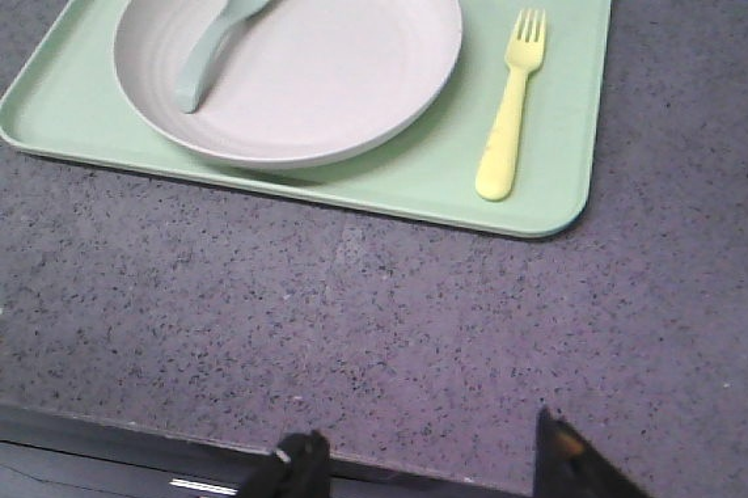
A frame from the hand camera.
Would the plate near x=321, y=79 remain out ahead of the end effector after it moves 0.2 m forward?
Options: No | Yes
Yes
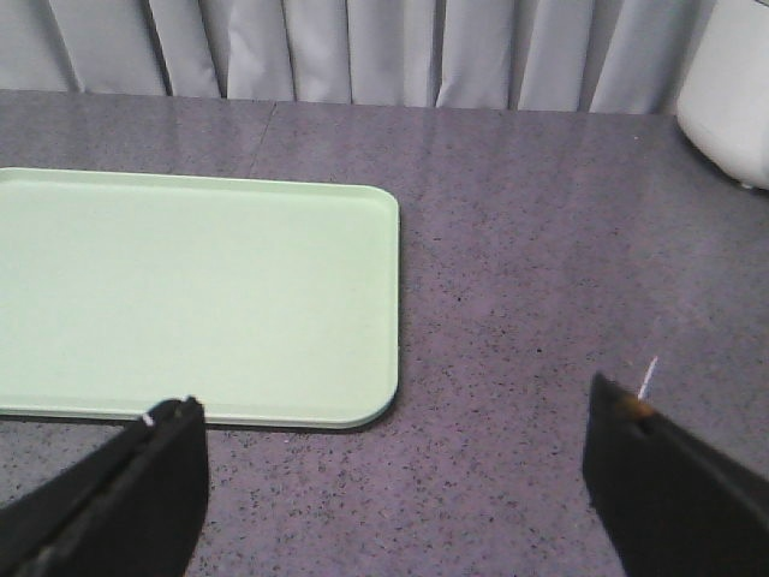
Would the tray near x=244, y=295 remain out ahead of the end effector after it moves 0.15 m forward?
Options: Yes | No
Yes
